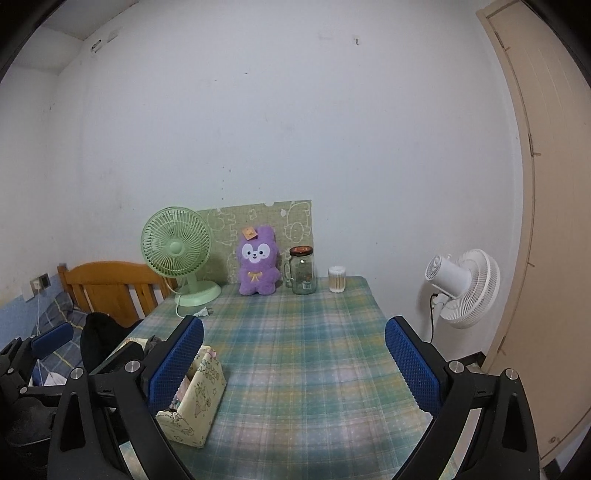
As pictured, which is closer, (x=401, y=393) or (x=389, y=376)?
(x=401, y=393)

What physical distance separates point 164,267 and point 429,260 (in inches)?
37.08

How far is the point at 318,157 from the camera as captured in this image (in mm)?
701

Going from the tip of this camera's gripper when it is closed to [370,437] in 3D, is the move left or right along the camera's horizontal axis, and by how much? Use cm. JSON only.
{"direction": "right", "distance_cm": 11.1}

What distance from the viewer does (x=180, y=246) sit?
58.2 cm

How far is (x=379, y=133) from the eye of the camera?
0.67 meters

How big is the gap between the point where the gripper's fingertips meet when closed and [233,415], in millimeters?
303

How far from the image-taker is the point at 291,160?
0.71 metres

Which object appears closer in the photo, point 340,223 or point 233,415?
point 233,415

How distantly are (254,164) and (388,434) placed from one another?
789 millimetres

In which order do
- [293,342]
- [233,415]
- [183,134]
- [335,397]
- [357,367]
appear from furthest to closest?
[183,134]
[293,342]
[357,367]
[335,397]
[233,415]

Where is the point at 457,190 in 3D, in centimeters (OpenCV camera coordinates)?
(64.8, -25.2, 70.7)

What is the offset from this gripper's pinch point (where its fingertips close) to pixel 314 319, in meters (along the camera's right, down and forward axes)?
(0.054, 0.133, 0.443)

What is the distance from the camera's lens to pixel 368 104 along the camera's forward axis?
0.64 m

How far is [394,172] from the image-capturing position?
2.314 ft

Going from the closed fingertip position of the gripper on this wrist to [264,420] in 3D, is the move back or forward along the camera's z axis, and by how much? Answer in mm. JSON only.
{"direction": "forward", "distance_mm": 163}

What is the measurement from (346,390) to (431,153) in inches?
32.14

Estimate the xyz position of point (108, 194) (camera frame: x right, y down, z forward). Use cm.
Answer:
(-81.7, -26.6, 73.3)

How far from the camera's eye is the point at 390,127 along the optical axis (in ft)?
2.16

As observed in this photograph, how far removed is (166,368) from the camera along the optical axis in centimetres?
6.8

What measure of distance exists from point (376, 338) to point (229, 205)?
0.62 meters

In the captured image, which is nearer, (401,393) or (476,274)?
(401,393)

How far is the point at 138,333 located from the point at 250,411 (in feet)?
1.41

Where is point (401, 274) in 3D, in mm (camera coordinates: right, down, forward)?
(418, 77, 811)

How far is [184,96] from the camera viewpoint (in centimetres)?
62.8

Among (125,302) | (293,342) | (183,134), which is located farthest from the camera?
(125,302)

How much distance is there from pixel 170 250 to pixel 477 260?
38.38 inches
